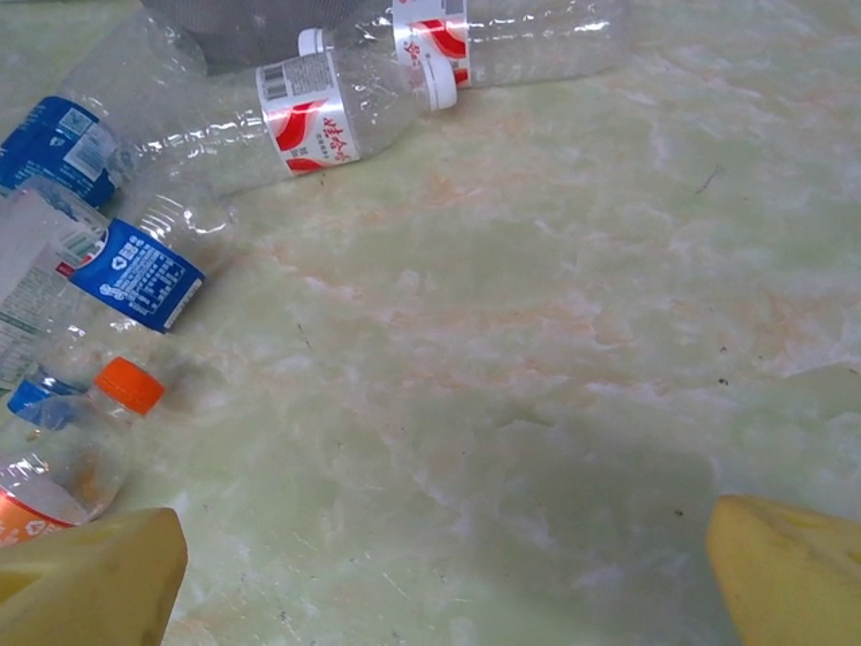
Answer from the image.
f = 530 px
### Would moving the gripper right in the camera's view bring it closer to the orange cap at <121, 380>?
No

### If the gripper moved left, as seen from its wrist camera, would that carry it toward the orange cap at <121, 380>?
Yes

